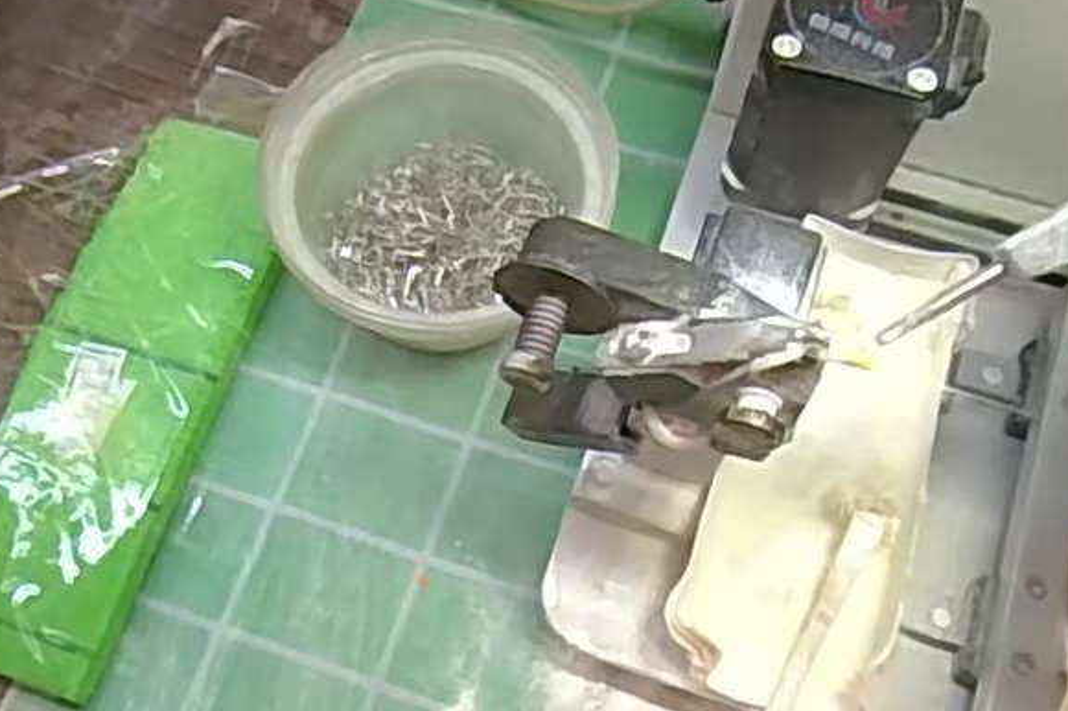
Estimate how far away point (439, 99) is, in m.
0.32
